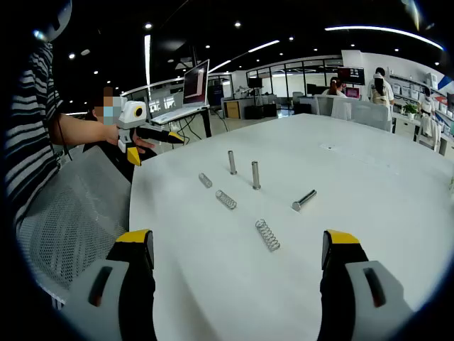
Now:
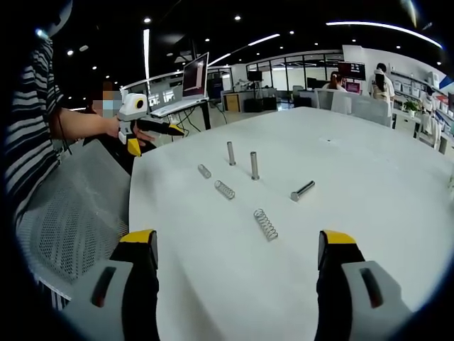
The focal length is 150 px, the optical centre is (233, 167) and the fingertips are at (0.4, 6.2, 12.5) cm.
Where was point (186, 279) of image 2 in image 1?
[186, 287]
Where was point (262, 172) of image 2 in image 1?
[264, 182]
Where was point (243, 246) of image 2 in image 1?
[245, 256]
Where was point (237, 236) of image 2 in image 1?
[238, 246]
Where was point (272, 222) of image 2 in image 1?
[274, 233]
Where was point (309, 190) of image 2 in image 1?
[310, 199]
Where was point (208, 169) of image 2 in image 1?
[209, 178]
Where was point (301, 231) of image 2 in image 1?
[304, 241]
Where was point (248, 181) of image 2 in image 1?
[249, 191]
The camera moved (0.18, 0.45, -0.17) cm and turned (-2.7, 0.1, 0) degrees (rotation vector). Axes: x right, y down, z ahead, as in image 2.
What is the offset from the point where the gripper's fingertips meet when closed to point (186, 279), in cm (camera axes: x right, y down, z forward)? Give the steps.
Match in image 1: (186, 287)
Lens distortion: too large to triangulate
Estimated depth ≈ 13.8 cm
Right of the camera ≈ -5.7 cm
Down from the camera ≈ 13.5 cm
Offset = (right, down, depth) − fingertips = (-5.7, 13.5, 13.8) − (0.4, 6.2, 12.5) = (-6.1, 7.3, 1.3) cm
Would the fingertips close on that exact spot? no
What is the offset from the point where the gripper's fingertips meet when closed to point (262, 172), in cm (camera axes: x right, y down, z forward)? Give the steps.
Match in image 1: (264, 182)
Lens distortion: small
Without the rotation = (264, 182) rotated by (2.7, -0.1, 0) degrees = (264, 175)
Parallax in y = 175 − 172 = 3 px, too small to triangulate
Estimated depth ≈ 32.0 cm
Right of the camera ≈ 6.4 cm
Down from the camera ≈ 1.1 cm
Offset = (right, down, depth) − fingertips = (6.4, 1.1, 32.0) − (0.4, 6.2, 12.5) = (6.0, -5.1, 19.5) cm
Would the fingertips close on that exact spot? no
